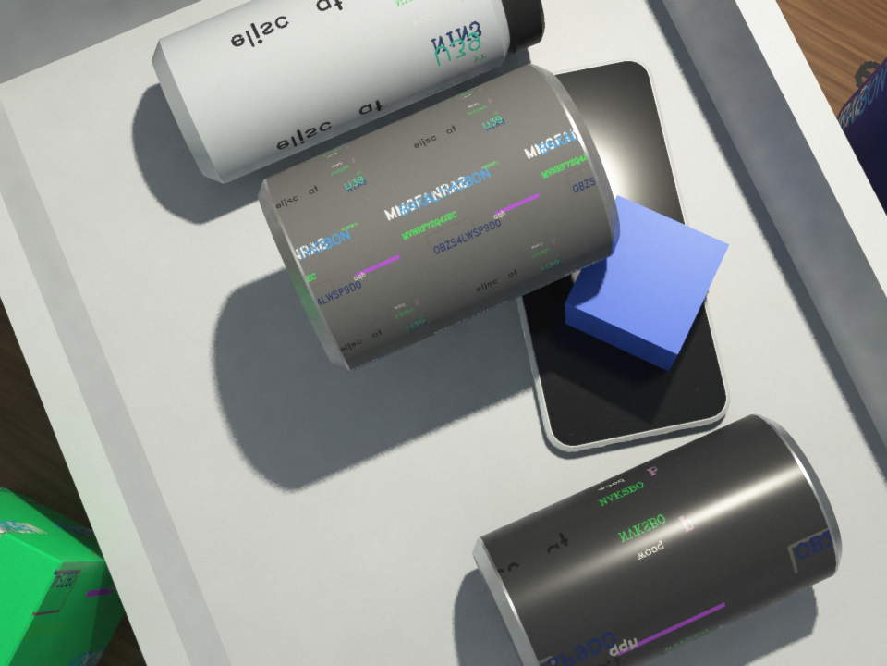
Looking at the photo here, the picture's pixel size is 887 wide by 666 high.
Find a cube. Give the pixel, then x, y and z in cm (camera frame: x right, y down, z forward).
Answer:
(646,285), at (7.4, -1.7, 48.3)

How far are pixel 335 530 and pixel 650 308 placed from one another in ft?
0.503

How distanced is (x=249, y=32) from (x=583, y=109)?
0.141 meters

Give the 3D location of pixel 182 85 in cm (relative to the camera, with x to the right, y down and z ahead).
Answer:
(-9.7, -9.2, 49.1)

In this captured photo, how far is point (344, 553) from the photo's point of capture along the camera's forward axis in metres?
0.522

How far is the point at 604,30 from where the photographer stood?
559 mm

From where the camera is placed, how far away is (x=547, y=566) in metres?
0.460

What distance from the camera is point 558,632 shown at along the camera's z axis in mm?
454

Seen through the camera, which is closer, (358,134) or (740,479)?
(740,479)

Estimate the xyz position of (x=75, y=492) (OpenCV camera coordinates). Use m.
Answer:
(-0.148, 0.064, 0.529)

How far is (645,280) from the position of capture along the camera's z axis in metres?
0.484

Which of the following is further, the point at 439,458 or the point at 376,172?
the point at 439,458

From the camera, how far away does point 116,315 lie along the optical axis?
53.8 cm

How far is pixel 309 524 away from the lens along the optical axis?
52.4cm

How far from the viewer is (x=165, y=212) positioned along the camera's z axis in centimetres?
54.5

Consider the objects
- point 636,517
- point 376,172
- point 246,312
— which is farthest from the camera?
point 246,312

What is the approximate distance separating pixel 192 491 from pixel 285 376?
59mm

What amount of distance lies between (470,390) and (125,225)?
158mm
